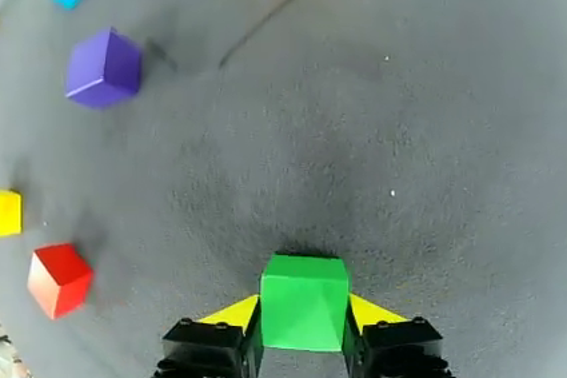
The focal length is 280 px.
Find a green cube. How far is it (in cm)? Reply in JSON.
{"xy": [302, 303], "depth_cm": 8.9}
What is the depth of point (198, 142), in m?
0.12
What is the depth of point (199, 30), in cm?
12.3
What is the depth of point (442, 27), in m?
0.12
